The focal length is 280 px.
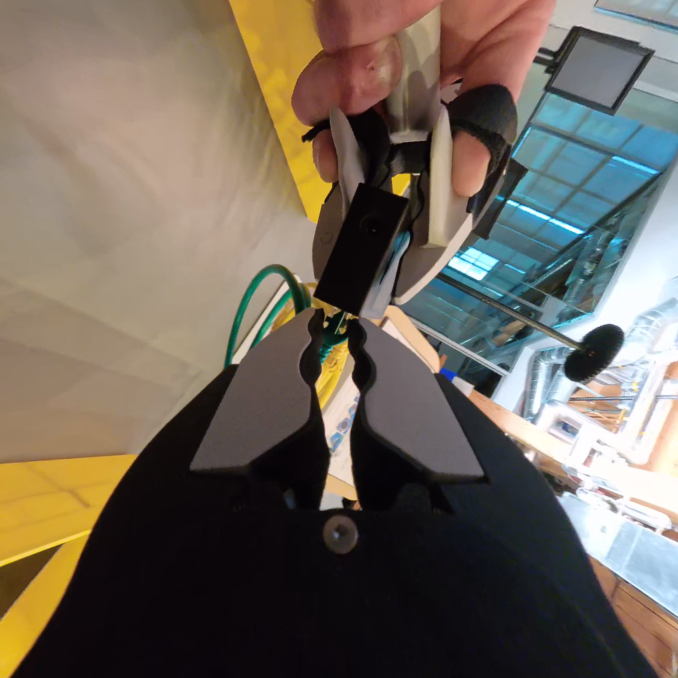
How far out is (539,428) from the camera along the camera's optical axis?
8.757ft

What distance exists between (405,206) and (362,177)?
0.141 ft

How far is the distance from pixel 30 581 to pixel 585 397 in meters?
4.361

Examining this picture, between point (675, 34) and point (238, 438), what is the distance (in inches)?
227.76

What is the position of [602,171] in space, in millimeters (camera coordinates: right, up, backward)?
(4200, 2666, -4526)

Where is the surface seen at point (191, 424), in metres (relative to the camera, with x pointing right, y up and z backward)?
(-0.038, -0.022, -0.073)

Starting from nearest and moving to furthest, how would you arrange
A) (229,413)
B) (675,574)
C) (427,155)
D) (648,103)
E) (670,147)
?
(229,413)
(427,155)
(675,574)
(648,103)
(670,147)

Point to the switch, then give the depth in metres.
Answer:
[361, 253], 0.125 metres

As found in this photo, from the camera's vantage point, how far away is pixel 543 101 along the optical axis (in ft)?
13.692

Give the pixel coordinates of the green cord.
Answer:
[251, 287]

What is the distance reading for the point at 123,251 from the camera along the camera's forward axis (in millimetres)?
224

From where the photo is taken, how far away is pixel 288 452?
6.7cm

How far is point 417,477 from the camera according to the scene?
0.207 ft

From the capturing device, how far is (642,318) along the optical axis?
265.1 cm

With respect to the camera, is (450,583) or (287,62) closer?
(450,583)

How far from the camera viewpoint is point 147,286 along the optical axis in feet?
0.850

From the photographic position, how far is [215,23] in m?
0.198

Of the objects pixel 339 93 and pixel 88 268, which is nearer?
pixel 339 93

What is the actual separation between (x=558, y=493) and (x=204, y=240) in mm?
4064
